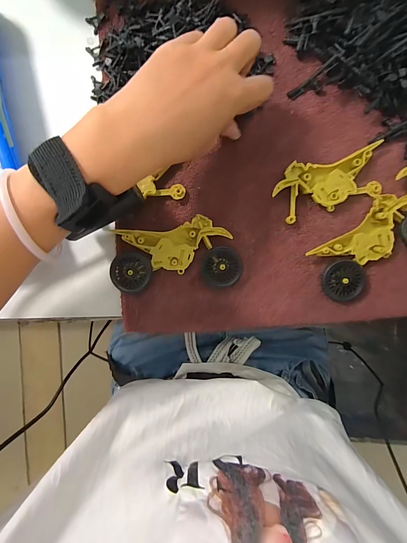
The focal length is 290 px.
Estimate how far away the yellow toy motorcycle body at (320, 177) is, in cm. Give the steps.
Endpoints: (286, 222), (382, 140)
True size ≈ 11.5 cm
Size in the image = √((382 − 286)² + (222 − 140)²) = 126 px
Depth = focal length × true size ÷ size in the image = 290 × 11.5 ÷ 126 = 26.5 cm
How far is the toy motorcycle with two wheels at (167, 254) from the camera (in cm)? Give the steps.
Endpoints: (109, 273), (240, 263)
True size ≈ 12.1 cm
Size in the image = √((240 − 109)² + (273 − 263)²) = 131 px
Depth = focal length × true size ÷ size in the image = 290 × 12.1 ÷ 131 = 26.8 cm
